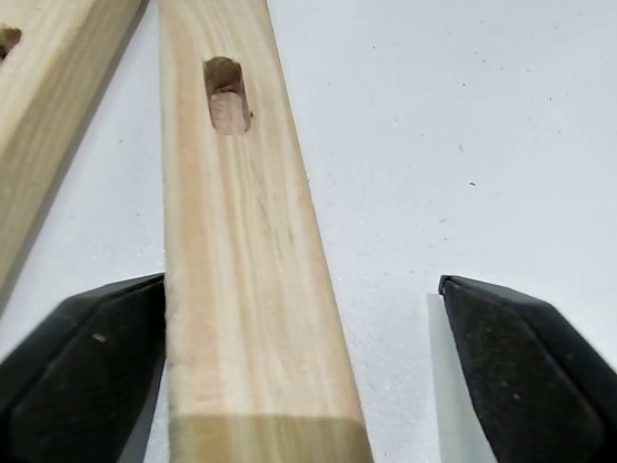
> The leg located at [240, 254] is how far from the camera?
0.080m
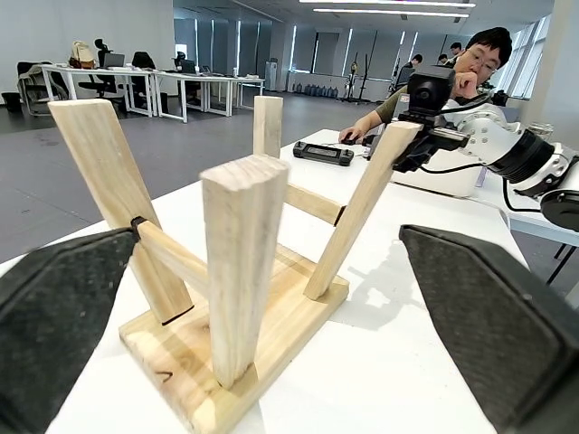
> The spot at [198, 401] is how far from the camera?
0.217m
